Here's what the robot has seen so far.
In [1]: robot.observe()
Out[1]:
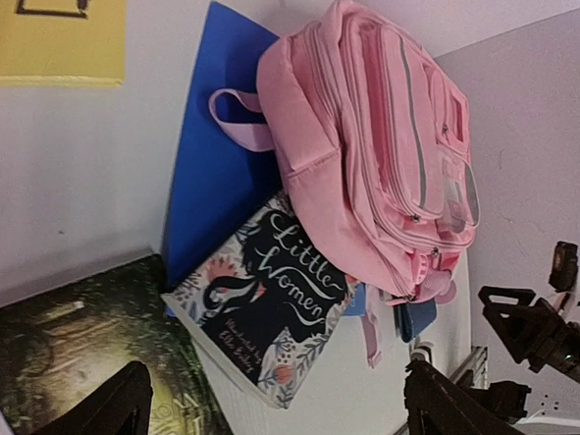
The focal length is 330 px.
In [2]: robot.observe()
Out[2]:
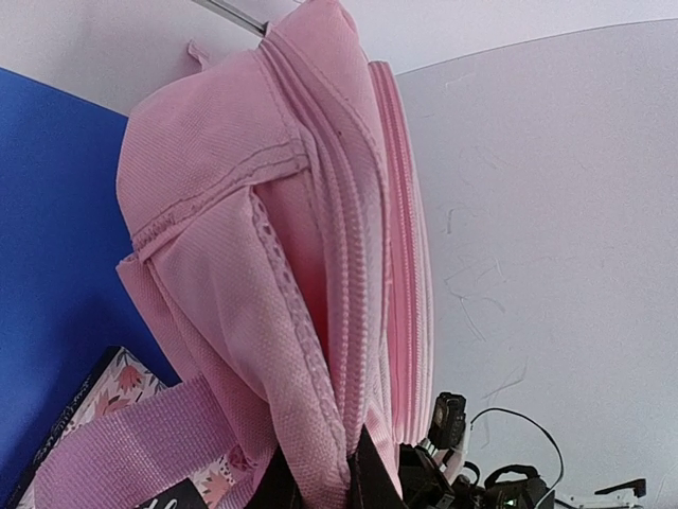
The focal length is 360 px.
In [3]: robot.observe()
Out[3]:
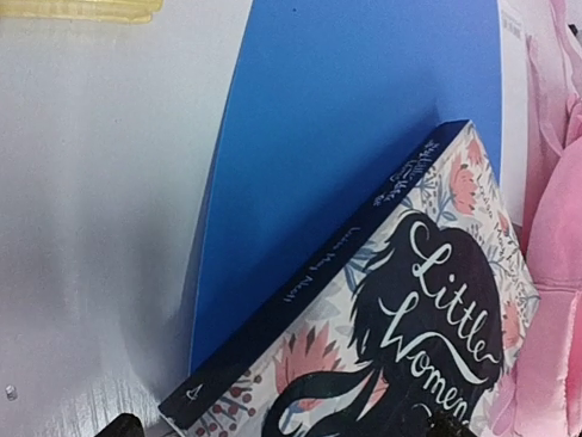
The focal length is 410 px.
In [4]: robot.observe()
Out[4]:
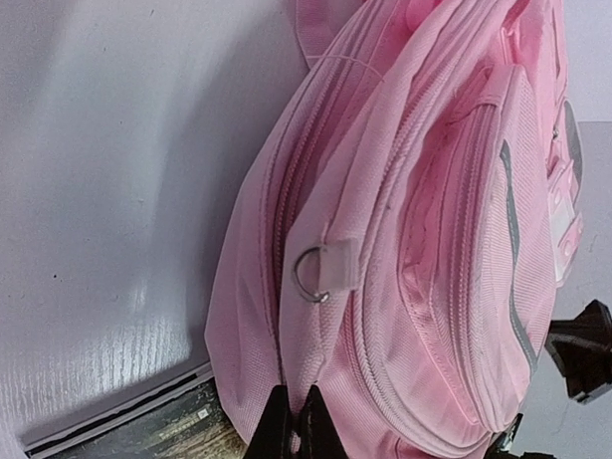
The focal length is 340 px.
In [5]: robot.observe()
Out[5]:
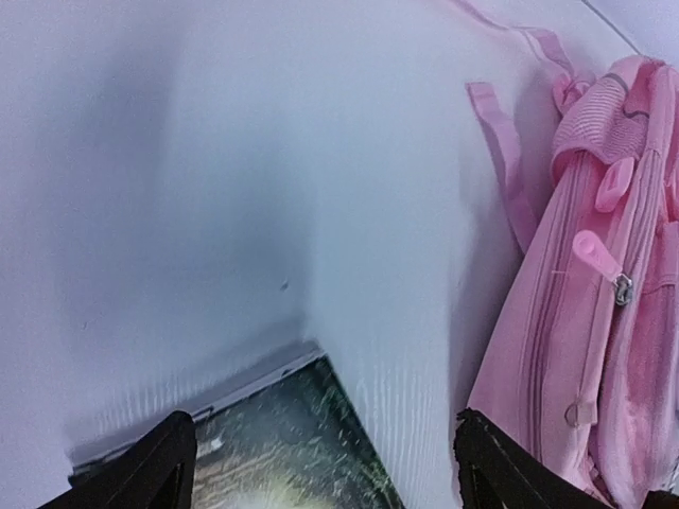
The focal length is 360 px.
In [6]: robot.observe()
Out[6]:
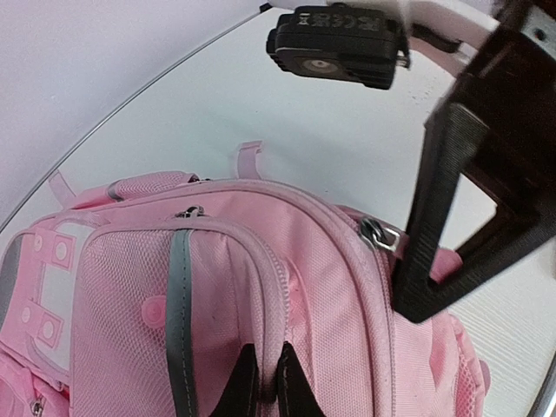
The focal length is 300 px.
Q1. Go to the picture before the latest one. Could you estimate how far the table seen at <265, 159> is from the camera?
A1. 168 mm

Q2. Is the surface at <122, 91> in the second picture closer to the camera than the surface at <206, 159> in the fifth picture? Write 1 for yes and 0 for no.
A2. 0

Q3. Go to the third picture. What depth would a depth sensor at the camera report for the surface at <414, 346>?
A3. 151 mm

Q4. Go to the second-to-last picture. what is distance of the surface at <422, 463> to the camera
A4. 199 mm

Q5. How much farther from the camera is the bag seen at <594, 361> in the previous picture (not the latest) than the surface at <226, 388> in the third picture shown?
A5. 30 mm

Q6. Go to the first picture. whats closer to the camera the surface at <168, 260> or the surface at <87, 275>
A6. the surface at <87, 275>

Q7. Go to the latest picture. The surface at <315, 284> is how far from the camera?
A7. 98 mm

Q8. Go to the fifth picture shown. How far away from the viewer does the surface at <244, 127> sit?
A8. 165 mm

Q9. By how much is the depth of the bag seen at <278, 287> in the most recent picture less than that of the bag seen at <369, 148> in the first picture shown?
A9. 195 mm

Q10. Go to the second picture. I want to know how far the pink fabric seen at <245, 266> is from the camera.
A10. 75 mm

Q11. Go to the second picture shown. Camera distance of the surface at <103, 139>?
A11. 205 mm

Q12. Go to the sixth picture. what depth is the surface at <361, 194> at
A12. 303 mm

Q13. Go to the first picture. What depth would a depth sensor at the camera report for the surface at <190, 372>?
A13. 227 mm

